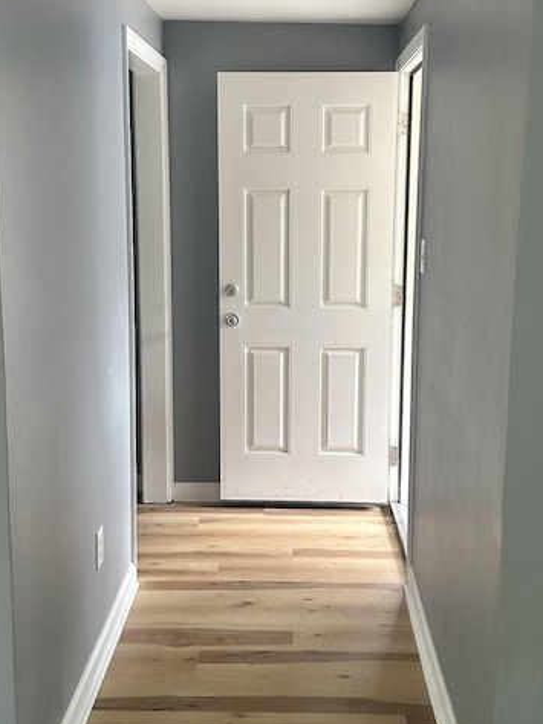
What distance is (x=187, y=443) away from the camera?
423 cm

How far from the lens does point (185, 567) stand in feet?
11.5

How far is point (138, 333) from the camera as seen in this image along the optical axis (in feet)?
13.2

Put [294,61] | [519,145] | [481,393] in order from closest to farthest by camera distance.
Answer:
1. [519,145]
2. [481,393]
3. [294,61]

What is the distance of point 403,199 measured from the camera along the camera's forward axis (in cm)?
397

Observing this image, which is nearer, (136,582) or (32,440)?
(32,440)

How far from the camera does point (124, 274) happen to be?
303 centimetres

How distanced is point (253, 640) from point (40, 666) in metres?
0.96

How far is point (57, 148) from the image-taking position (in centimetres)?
220

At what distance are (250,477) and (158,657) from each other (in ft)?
4.38

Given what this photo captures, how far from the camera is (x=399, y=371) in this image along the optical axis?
4046mm

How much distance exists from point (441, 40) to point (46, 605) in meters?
1.98

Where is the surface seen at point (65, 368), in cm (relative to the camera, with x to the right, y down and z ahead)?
(-53, 2, 230)

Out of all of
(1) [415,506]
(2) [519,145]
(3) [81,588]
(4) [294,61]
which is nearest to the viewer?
(2) [519,145]

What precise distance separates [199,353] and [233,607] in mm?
1359

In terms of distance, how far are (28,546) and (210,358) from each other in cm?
220

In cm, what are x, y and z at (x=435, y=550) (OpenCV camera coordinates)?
(50, 58, 272)

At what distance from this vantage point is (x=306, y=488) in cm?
408

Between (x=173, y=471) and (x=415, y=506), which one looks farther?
(x=173, y=471)

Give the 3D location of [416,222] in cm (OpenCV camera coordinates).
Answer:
(53, -51, 325)

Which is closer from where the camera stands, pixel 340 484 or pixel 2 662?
pixel 2 662

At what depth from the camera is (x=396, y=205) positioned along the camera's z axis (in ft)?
12.9

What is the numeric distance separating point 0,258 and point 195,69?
7.82 ft
